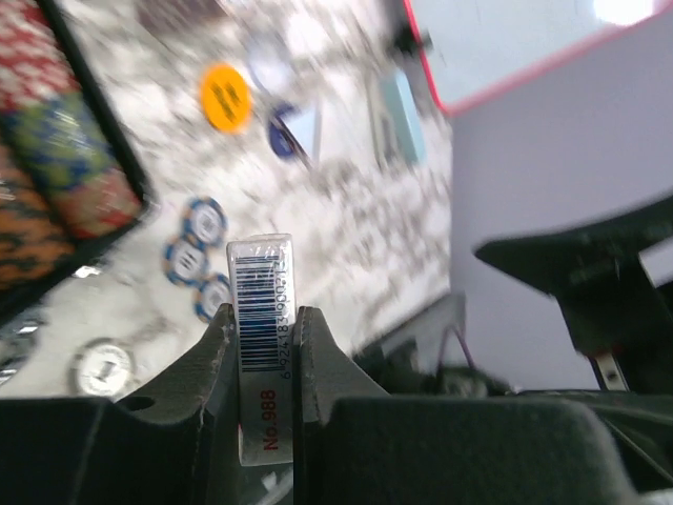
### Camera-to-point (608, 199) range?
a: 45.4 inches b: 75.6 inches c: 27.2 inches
c: 27.2 inches

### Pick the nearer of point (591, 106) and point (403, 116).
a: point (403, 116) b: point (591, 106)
a: point (403, 116)

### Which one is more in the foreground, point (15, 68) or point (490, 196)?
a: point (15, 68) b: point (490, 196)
a: point (15, 68)

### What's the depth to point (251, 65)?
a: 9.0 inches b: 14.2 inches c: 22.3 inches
b: 14.2 inches

